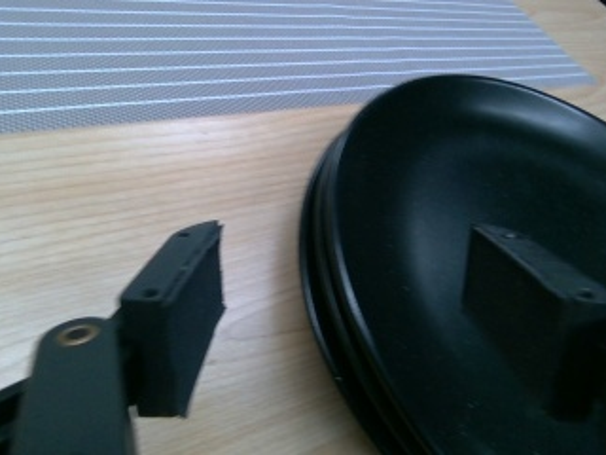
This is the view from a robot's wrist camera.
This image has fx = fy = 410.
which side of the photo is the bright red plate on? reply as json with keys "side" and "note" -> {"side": "right", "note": "the plate is black, not red"}
What distance is there between the spot at pixel (355, 148) and the spot at pixel (127, 99)? Use a full sentence. -> Measured in 3D, the distance from the spot at pixel (355, 148) to the spot at pixel (127, 99) is 118 mm.
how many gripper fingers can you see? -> two
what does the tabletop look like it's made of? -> light wood, or something wood-look
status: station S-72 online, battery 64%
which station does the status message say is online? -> S-72
